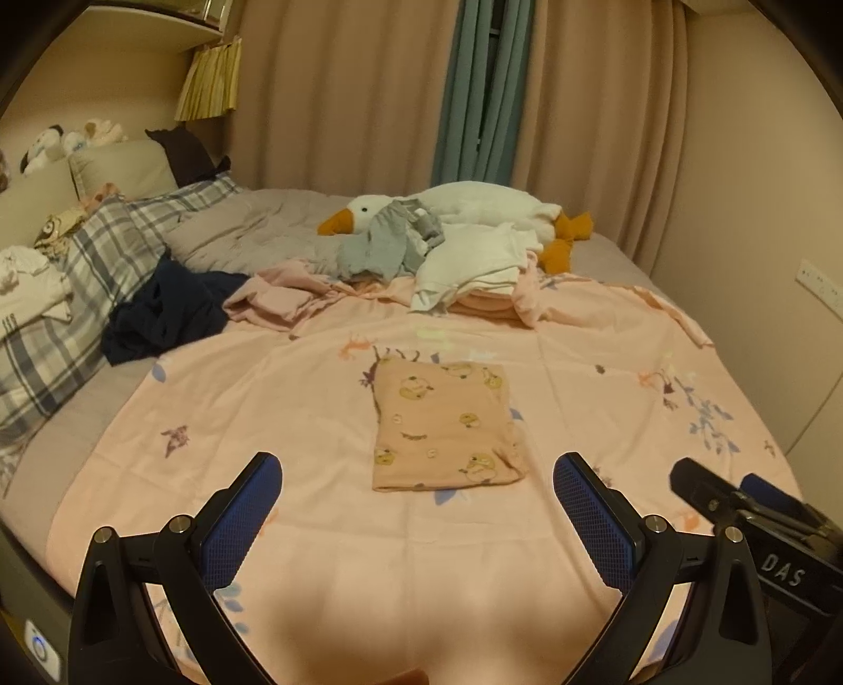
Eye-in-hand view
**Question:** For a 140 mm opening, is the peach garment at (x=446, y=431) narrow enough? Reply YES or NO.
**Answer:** NO

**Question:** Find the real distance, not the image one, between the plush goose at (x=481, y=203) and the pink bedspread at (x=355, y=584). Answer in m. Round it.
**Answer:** I'd say 0.99 m.

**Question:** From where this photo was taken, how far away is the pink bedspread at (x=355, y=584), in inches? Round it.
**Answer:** Estimated at 10 in.

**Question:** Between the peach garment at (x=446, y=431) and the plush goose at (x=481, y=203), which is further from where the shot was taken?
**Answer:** Looks like the plush goose.

